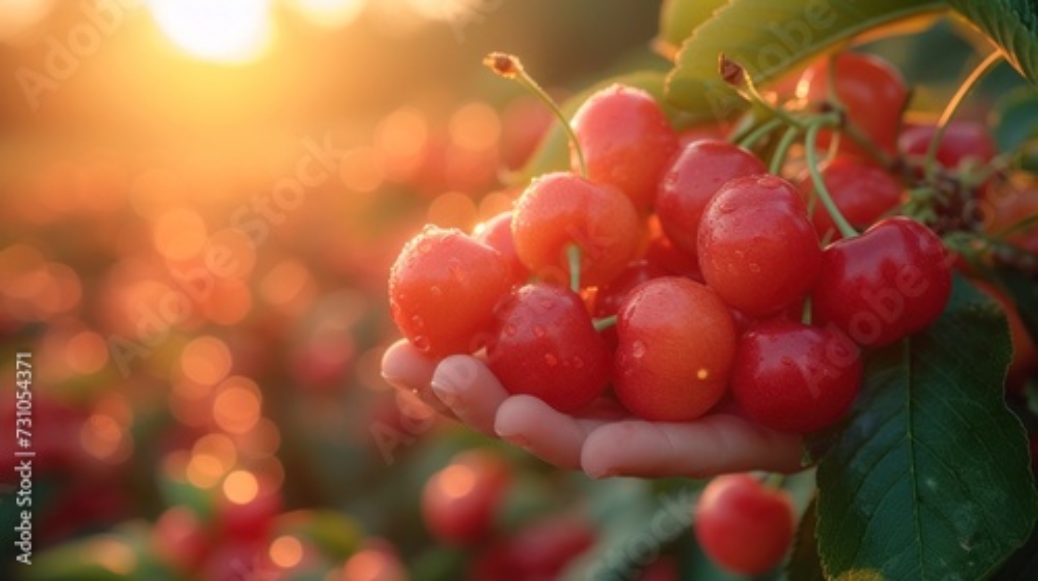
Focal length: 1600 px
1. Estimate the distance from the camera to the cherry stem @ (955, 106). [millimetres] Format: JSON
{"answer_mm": 309}
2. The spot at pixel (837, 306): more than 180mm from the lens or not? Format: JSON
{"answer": true}
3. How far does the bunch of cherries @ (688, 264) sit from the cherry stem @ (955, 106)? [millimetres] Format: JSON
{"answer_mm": 61}
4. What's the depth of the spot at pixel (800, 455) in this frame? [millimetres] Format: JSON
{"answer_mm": 290}
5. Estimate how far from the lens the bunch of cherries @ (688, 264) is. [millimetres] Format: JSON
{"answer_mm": 302}
